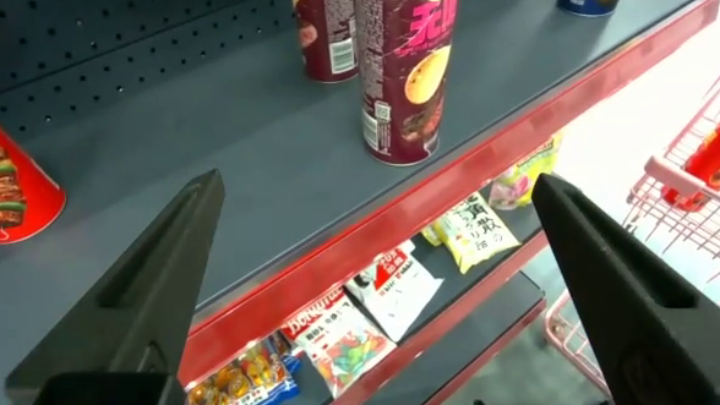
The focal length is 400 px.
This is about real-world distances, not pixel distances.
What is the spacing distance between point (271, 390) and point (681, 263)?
1320 mm

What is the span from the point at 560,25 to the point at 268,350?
60.9cm

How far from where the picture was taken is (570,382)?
3.580 ft

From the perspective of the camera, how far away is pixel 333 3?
362mm

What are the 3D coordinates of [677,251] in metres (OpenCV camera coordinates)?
(1.013, 0.157, 1.288)

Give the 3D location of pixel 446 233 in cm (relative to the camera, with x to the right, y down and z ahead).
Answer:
(16.4, 5.9, 76.0)

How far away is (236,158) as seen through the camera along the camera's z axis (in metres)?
0.364

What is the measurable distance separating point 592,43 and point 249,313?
445 millimetres

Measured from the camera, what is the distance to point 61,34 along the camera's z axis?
0.375m

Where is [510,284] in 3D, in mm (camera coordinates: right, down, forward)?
(425, 234, 1137)

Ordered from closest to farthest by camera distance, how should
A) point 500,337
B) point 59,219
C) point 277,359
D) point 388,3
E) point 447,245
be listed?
point 388,3 → point 59,219 → point 277,359 → point 447,245 → point 500,337

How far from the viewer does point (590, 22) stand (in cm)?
46.4

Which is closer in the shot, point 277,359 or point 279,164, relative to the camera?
point 279,164

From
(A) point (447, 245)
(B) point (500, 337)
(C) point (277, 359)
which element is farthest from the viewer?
(B) point (500, 337)

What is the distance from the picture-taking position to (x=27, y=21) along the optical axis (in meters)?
0.354

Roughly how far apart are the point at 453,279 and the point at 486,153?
41.8cm

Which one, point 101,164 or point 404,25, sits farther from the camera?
point 101,164

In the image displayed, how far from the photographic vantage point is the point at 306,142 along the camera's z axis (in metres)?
0.368

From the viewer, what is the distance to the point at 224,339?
277mm

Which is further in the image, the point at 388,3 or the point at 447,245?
the point at 447,245

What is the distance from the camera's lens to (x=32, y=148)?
399 mm

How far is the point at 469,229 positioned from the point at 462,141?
443 millimetres

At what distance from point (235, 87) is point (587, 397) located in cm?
117.1
